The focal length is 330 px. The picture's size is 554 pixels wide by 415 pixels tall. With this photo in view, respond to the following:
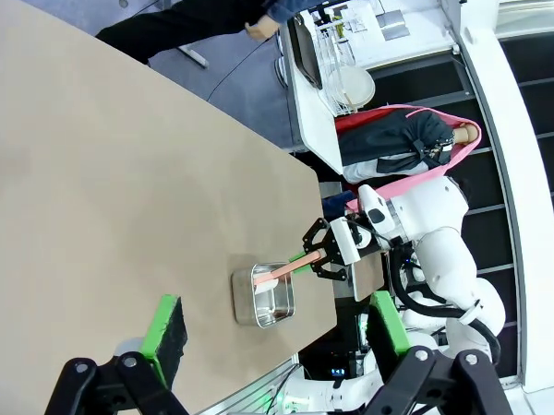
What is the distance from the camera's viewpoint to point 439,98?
4.469 m

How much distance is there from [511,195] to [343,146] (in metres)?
3.291

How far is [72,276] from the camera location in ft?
1.123

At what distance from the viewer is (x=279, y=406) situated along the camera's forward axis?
953mm

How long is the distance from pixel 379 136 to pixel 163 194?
164.7 centimetres

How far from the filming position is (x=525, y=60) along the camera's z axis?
3.688 meters

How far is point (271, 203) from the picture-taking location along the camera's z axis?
87.8 cm

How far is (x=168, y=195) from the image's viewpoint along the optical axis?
0.530 meters

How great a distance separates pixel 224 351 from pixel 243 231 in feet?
0.853

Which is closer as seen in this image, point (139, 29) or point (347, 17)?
point (139, 29)

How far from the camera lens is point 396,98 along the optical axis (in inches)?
187.22

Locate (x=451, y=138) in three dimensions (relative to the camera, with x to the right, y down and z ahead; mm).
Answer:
(1050, -412, 1799)

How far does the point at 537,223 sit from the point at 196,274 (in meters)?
4.641

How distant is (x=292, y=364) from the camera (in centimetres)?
110.8

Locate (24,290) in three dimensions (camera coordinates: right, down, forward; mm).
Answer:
(-271, 90, 280)

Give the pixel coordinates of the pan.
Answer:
(263, 297)

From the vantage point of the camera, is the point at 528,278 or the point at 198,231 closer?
the point at 198,231

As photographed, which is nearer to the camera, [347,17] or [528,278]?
[528,278]
